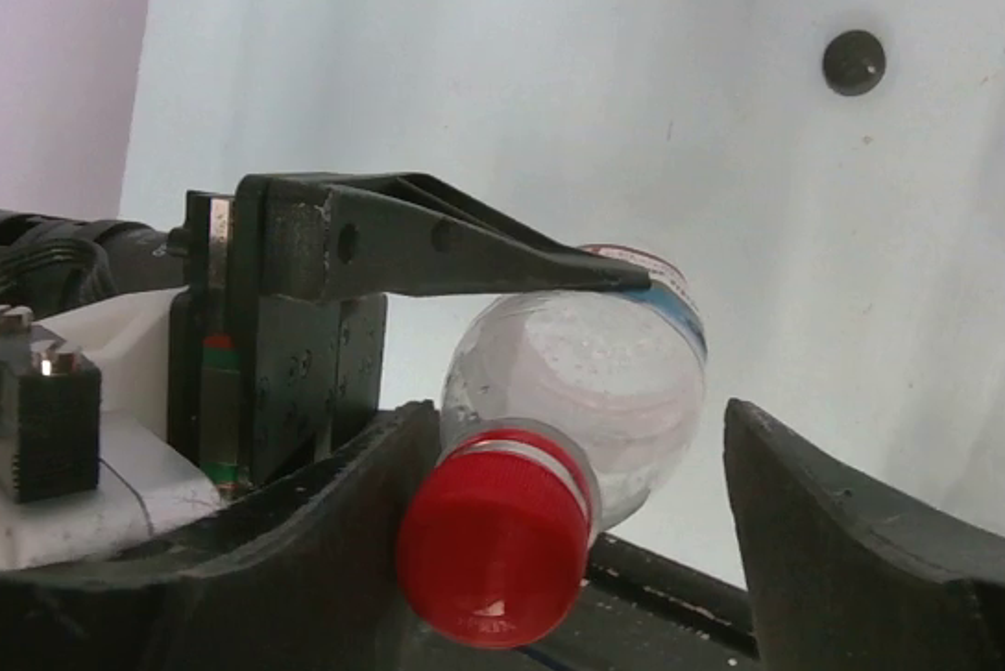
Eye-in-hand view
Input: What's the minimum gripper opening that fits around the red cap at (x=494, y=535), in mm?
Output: roughly 28 mm
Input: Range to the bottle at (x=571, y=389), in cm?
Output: I'd estimate 17.3 cm.
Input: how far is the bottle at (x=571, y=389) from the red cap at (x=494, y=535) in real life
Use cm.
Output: That's roughly 6.9 cm.
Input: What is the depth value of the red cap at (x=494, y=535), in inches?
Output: Around 4.2 in.
